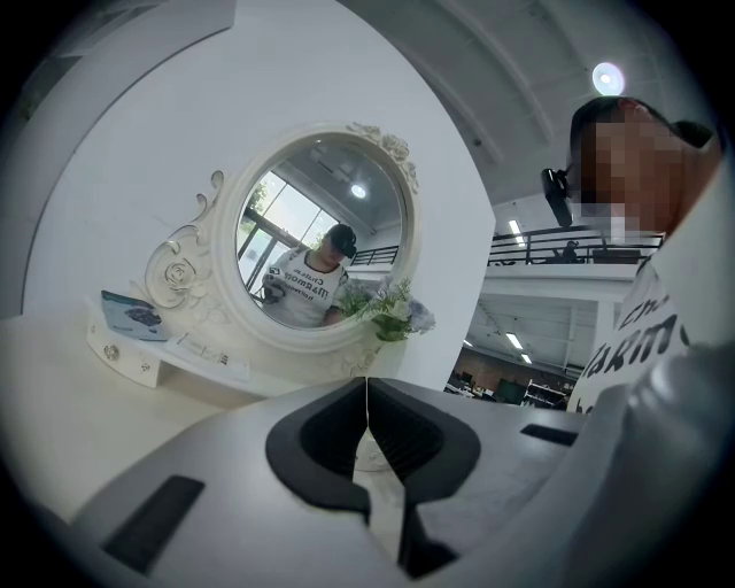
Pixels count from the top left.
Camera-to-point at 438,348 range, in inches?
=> 27.2 inches
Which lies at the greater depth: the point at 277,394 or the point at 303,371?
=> The point at 303,371
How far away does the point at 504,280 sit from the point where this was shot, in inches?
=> 92.1 inches
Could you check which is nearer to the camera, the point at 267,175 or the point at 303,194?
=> The point at 267,175
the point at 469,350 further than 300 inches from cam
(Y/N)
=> N
